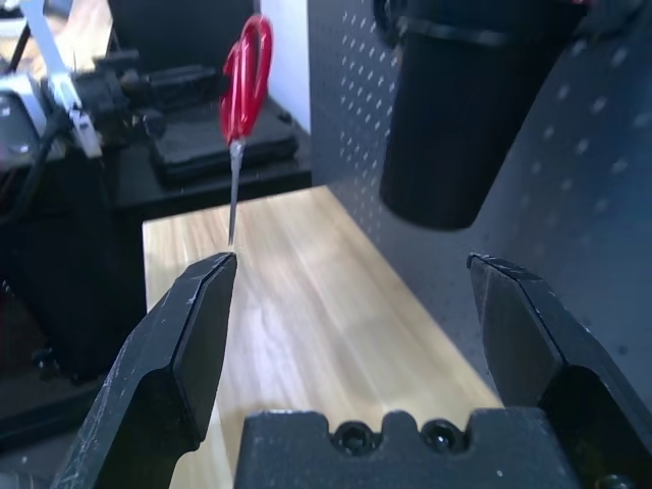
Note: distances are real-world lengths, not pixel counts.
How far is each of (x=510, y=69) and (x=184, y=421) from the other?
7.19 inches

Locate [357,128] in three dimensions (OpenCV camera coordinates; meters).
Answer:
(0.045, -0.144, 0.510)

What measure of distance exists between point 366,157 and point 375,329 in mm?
213

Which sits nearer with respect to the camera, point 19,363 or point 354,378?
point 354,378

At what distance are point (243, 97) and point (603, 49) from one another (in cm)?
21.4

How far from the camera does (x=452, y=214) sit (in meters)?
0.22

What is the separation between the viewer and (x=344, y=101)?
0.53 m

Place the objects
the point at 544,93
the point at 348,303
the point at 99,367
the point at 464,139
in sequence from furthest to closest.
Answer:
the point at 99,367, the point at 348,303, the point at 544,93, the point at 464,139

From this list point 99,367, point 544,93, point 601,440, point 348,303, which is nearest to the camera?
point 601,440

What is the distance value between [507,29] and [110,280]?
897 millimetres

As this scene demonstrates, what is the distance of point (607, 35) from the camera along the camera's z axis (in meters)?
0.21

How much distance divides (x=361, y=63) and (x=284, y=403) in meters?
0.37

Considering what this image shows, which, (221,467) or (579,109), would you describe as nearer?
(579,109)

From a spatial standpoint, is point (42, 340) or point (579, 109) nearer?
point (579, 109)

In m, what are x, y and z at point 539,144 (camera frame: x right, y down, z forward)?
(0.142, -0.064, 0.262)

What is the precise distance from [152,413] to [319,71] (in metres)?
0.58

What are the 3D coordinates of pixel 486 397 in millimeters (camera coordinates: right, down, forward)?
(149, 140, 364)

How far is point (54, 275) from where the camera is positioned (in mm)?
815

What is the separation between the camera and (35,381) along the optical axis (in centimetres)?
105.8

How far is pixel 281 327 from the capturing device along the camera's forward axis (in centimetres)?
43.1

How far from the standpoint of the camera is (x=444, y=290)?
1.331 feet

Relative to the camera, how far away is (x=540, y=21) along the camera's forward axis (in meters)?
0.16

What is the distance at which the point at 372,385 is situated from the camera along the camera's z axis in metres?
0.38
